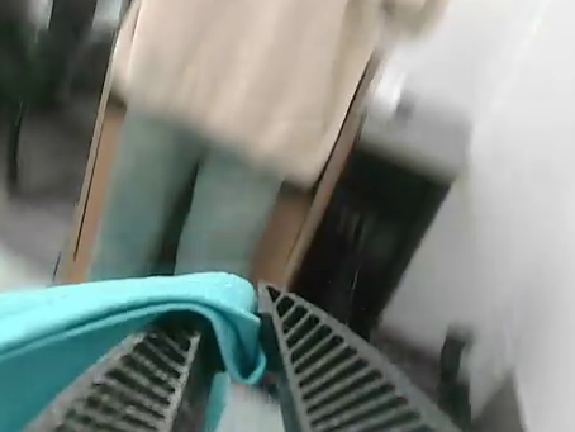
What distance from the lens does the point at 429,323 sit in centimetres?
182.7

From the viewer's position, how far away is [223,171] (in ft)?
3.370

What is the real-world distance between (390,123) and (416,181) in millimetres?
178

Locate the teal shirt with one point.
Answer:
[12,341]

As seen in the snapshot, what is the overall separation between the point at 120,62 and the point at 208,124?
183 mm

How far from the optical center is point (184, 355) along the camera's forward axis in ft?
0.333

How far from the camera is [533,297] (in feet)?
4.787

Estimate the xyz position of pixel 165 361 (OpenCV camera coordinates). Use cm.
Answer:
(-2.1, 2.5, 10.0)

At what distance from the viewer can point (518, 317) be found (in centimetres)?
149.6

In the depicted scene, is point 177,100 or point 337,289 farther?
point 337,289

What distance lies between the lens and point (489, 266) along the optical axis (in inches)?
66.53

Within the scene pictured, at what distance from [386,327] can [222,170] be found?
995 mm

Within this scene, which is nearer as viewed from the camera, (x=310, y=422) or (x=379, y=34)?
(x=310, y=422)

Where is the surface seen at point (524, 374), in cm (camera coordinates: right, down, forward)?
(54.9, 36.6, 135.6)

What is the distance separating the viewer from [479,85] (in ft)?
5.305

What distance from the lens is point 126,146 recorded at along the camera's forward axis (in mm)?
1033

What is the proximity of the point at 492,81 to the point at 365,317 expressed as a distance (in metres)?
0.773
